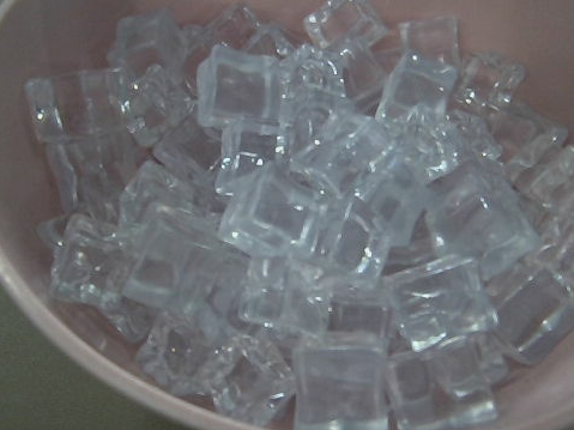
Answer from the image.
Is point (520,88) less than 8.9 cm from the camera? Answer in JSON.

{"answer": false}

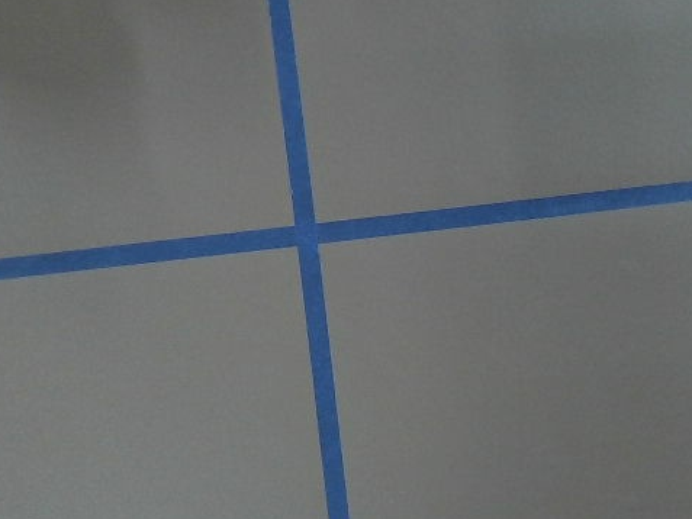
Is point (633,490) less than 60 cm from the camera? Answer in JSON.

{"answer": true}

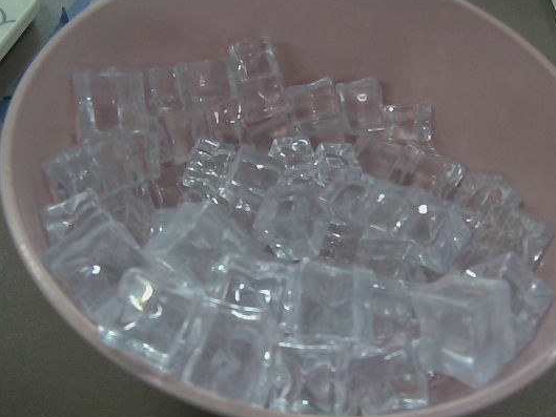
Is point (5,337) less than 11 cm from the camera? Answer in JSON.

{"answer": false}

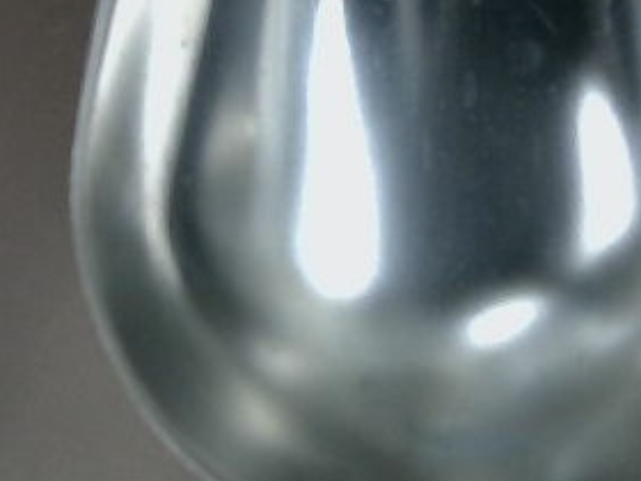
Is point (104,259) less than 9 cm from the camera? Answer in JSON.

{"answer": false}

